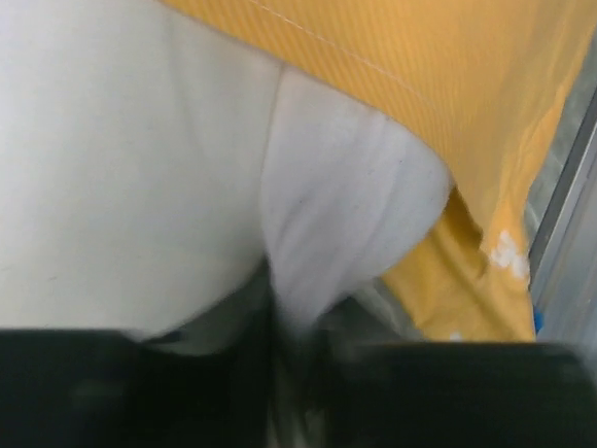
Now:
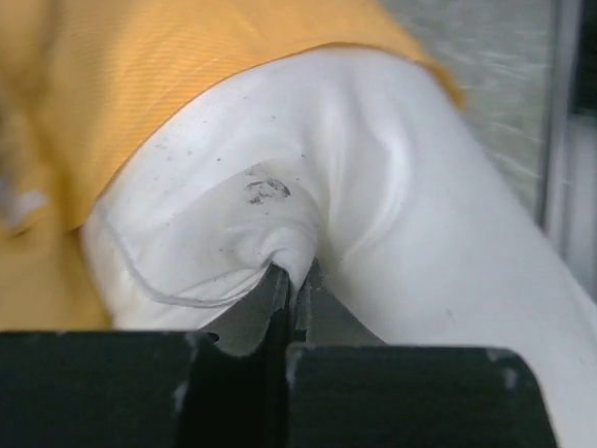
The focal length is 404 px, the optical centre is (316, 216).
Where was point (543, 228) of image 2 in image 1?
[548, 231]
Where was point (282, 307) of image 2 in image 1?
on the gripper
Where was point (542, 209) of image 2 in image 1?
[554, 208]
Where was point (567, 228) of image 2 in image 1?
[571, 238]
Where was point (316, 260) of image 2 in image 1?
moved
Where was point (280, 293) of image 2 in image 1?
on the gripper
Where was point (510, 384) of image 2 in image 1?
on the gripper
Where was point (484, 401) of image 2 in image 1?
on the gripper
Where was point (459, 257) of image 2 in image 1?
out of view
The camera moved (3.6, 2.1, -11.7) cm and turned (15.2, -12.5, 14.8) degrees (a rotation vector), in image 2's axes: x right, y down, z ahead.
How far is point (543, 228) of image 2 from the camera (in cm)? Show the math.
Match in image 1: (548, 231)
Lens distortion: small
With the camera's turn undone = (548, 231) rotated by (-15.2, 12.5, -14.8) degrees = (704, 267)
Parallax in x = 704 − 543 = 161 px
Pixels from centre = 704 − 316 = 388 px
Depth = (focal length × move right − pixels from centre × move ahead) ÷ parallax = (404 × 3.6 − 388 × (-11.7)) ÷ 161 = (1454.4 − (-4539.6)) ÷ 161 = 5994 ÷ 161 = 37.2 cm
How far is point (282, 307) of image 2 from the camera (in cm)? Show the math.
Match in image 1: it moves with the camera, so can't triangulate
Depth ≈ 9.5 cm
